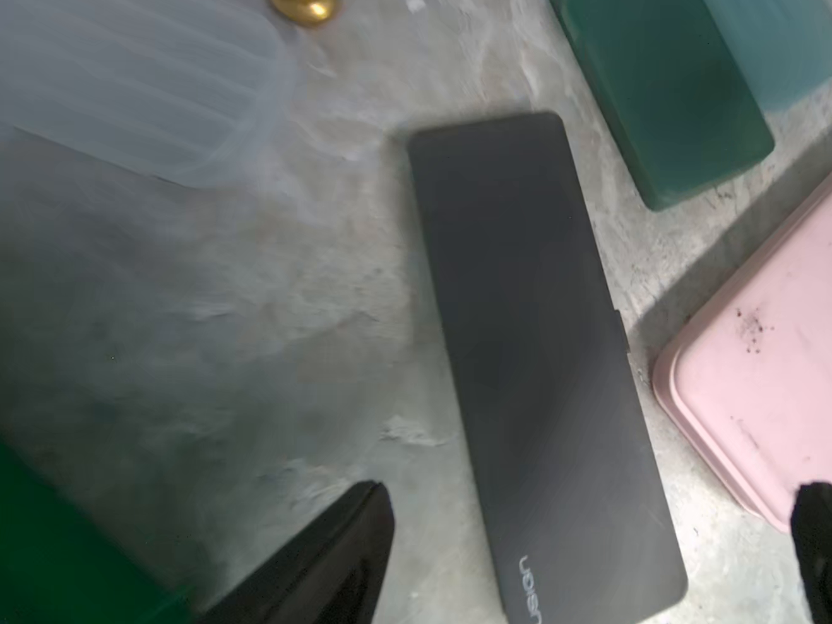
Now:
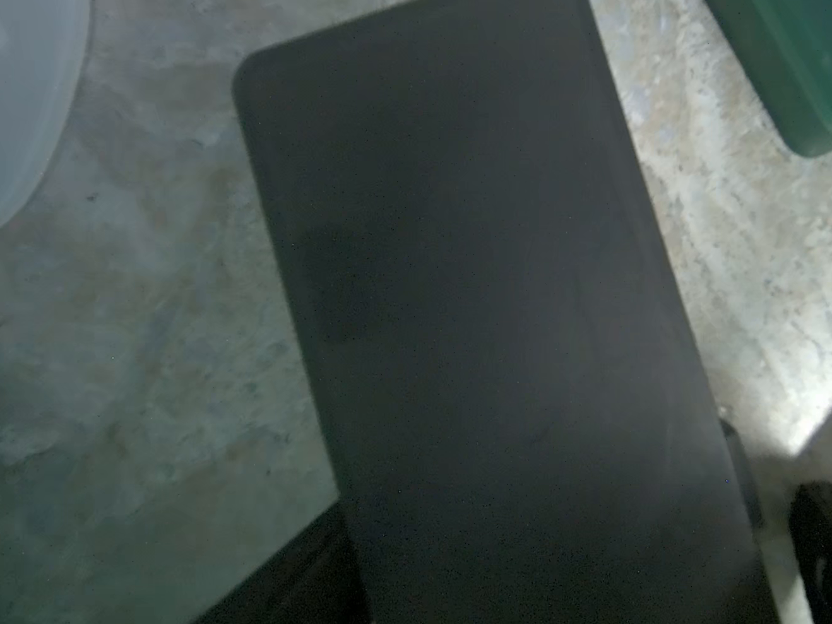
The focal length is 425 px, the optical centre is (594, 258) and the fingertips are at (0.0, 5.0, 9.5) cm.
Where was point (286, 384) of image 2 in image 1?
[380, 290]
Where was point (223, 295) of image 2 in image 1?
[348, 239]
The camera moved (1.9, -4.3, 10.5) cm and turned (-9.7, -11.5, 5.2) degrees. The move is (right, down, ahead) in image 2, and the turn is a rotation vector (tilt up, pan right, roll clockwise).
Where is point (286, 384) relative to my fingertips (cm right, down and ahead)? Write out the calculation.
In image 1: (380, 290)
Lens distortion: small
With the camera's turn undone = (380, 290) rotated by (9.7, 11.5, -5.2) degrees = (479, 232)
Parallax in x = 479 − 286 = 193 px
Pixels from centre = 479 − 594 = -115 px
Depth = (focal length × move right − pixels from centre × move ahead) ÷ parallax = (425 × 1.9 − (-115) × 10.5) ÷ 193 = (807.5 − (-1207.5)) ÷ 193 = 2015 ÷ 193 = 10.4 cm
Right of the camera ≈ -7.5 cm
Down from the camera ≈ 2.9 cm
Offset = (right, down, depth) − fingertips = (-7.5, 2.9, 10.4) − (0.0, 5.0, 9.5) = (-7.5, -2.1, 0.9) cm
Between the fingers? no
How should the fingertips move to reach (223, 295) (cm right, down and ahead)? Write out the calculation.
In image 1: (348, 239)
Lens distortion: small
With the camera's turn undone = (348, 239) rotated by (9.7, 11.5, -5.2) degrees = (445, 188)
Parallax in x = 445 − 223 = 222 px
Pixels from centre = 445 − 594 = -149 px
Depth = (focal length × move right − pixels from centre × move ahead) ÷ parallax = (425 × 1.9 − (-149) × 10.5) ÷ 222 = (807.5 − (-1564.5)) ÷ 222 = 2372 ÷ 222 = 10.7 cm
Right of the camera = (x − centre x) × depth ÷ focal length = (223 − 594) × 10.7 ÷ 425 = -9.3 cm
Down from the camera = (y − centre y) × depth ÷ focal length = (295 − 258) × 10.7 ÷ 425 = 0.9 cm
Offset = (right, down, depth) − fingertips = (-9.3, 0.9, 10.7) − (0.0, 5.0, 9.5) = (-9.3, -4.1, 1.2) cm
Between the fingers? no
